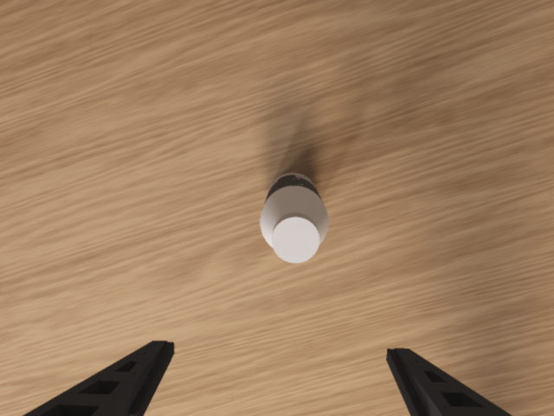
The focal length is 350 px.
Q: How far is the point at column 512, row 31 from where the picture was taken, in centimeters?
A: Around 32.2 centimeters.
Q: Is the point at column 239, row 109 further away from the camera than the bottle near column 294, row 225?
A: Yes.
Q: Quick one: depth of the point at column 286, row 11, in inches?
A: Around 12.8 inches.
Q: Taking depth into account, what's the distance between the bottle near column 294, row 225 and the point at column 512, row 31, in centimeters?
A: Around 29.0 centimeters.
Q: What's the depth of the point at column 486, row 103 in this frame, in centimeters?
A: Around 33.6 centimeters.
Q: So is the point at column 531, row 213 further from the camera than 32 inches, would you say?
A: No.
